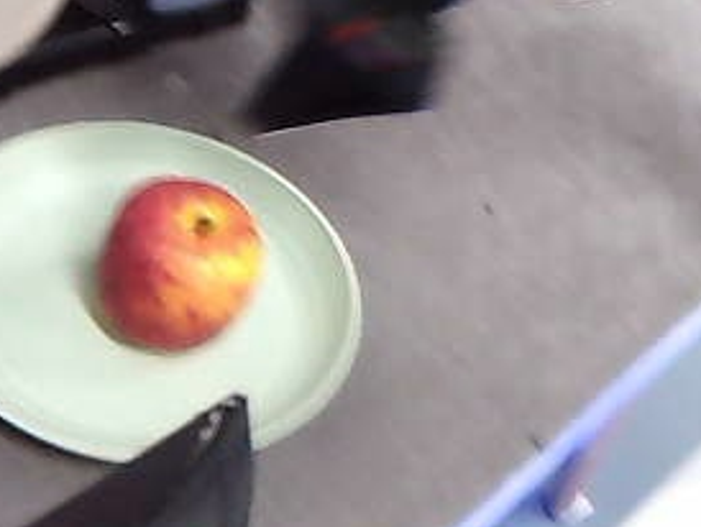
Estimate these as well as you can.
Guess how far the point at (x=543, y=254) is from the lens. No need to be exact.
Close to 69 cm.
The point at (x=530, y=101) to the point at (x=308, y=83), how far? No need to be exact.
Around 36 cm.
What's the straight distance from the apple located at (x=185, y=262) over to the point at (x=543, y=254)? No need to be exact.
Close to 25 cm.
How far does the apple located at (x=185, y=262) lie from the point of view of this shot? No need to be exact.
Its depth is about 53 cm.
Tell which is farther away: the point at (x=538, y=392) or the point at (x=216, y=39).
I'd go with the point at (x=216, y=39).
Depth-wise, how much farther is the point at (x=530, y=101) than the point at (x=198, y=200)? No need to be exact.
23 cm, approximately.
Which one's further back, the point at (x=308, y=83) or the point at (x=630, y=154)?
It's the point at (x=630, y=154).
